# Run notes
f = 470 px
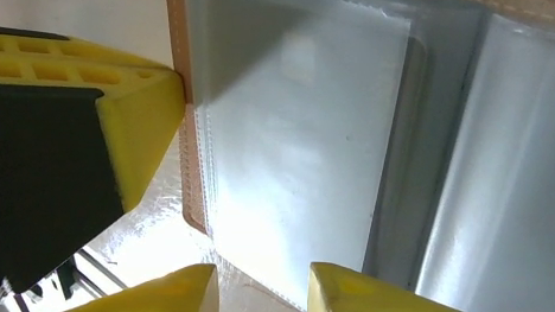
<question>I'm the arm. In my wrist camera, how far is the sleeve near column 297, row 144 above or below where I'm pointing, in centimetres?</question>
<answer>1.5cm up.</answer>
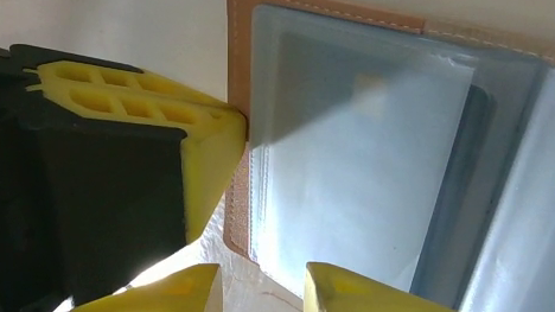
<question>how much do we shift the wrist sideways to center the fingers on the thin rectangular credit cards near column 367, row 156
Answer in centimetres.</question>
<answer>2.7cm to the right.</answer>
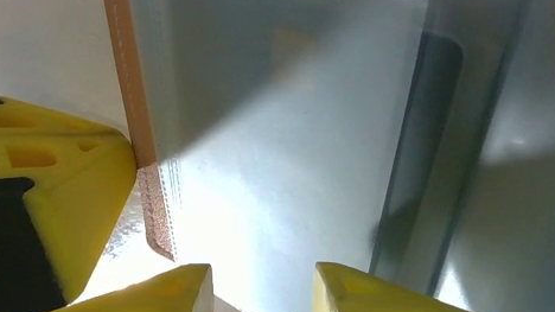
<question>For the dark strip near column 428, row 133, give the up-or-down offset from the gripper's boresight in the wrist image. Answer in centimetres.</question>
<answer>3.6cm up.</answer>
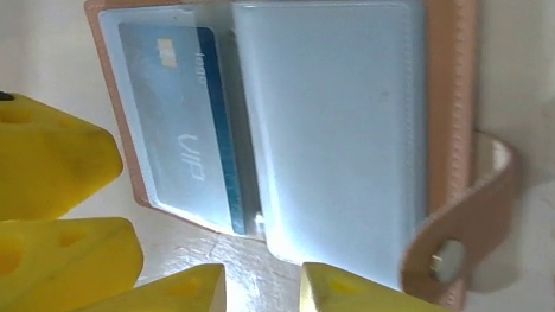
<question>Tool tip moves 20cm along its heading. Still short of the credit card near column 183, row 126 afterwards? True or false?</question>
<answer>False.</answer>
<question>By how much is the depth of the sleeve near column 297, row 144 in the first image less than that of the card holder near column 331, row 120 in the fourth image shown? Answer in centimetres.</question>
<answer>2.6cm.</answer>
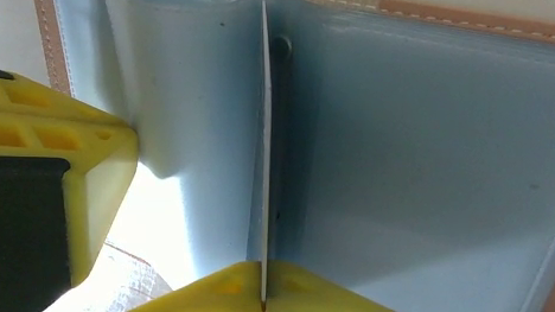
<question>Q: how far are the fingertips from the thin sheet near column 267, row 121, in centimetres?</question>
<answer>Roughly 3.4cm.</answer>
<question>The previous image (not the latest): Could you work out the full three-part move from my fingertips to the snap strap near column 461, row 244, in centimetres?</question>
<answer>4.3cm to the right, then 0.2cm up, then 1.0cm forward.</answer>
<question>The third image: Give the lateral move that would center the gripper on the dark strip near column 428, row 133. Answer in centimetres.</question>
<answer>2.6cm to the right.</answer>
